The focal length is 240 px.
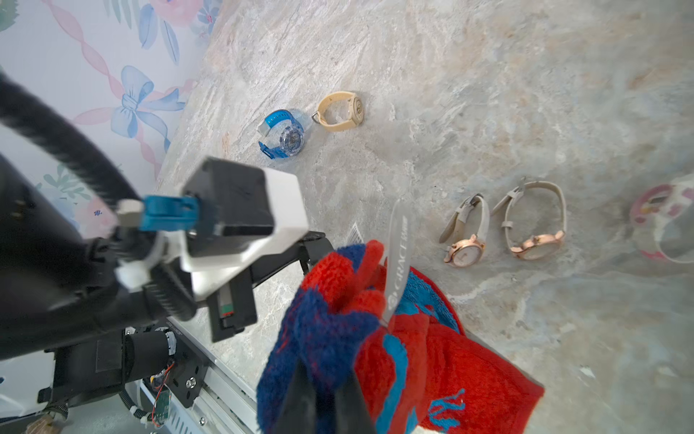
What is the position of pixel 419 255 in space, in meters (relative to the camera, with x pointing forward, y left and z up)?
(0.263, -0.095, -0.039)

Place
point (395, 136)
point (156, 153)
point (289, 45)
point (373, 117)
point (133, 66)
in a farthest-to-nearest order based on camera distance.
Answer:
point (156, 153) → point (133, 66) → point (289, 45) → point (373, 117) → point (395, 136)

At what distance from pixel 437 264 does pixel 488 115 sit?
6.27 inches

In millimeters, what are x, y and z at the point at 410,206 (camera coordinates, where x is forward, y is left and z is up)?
(279, -90, 11)

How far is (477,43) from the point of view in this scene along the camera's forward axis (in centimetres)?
28.4

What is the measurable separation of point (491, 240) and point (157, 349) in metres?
0.478

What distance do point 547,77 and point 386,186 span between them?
0.611 ft

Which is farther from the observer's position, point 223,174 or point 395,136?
point 395,136

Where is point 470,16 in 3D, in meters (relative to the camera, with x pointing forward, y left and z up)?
(0.295, -0.169, 0.226)

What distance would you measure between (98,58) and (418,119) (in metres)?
0.638

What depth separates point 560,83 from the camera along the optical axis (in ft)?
0.777

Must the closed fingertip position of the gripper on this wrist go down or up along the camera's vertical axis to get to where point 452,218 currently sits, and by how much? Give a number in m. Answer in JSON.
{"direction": "up", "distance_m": 0.049}

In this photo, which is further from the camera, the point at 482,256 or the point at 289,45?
the point at 289,45

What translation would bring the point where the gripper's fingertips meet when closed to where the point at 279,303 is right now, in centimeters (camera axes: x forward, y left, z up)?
(23.7, 7.3, -5.9)

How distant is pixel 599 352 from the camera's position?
0.617 ft

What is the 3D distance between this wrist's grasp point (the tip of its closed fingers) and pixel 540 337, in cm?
21.2

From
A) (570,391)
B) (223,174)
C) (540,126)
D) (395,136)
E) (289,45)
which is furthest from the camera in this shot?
(289,45)

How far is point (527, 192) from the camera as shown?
0.231m

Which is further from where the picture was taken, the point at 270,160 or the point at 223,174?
the point at 270,160

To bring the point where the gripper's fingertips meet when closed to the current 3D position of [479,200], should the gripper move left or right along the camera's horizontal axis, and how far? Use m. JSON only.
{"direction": "right", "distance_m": 0.145}

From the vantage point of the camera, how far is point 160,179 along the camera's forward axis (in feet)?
1.804

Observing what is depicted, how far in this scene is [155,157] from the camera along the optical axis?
0.611 meters

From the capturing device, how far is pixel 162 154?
0.626 metres

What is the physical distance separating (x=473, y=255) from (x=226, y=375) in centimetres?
35.3

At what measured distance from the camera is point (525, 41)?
0.260 m

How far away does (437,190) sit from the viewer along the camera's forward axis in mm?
269

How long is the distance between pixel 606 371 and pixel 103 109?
829 mm
